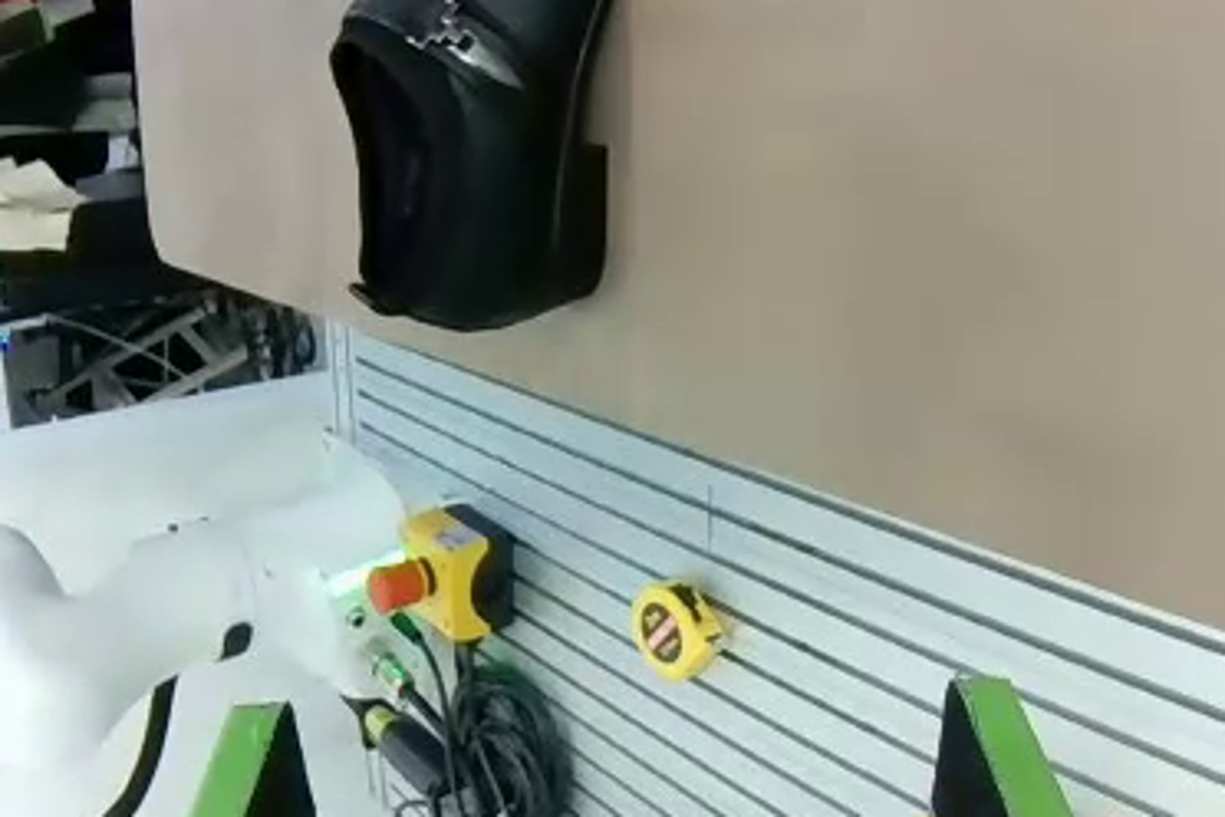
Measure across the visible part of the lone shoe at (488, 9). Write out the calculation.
Actual span: about 10.3 cm
Endpoints: (353, 1), (606, 17)
Span in the image = sqrt((606 - 353)^2 + (17 - 1)^2) = 254 px
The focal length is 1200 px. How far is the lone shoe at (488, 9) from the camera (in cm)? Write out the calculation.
Depth = focal length * actual span / span in the image = 1200 * 10.3 / 254 = 48.7 cm
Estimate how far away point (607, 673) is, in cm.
82.3
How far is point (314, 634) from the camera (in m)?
0.951
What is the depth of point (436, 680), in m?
0.966
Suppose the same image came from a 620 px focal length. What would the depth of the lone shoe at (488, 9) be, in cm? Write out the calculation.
Depth = focal length * actual span / span in the image = 620 * 10.3 / 254 = 25.1 cm
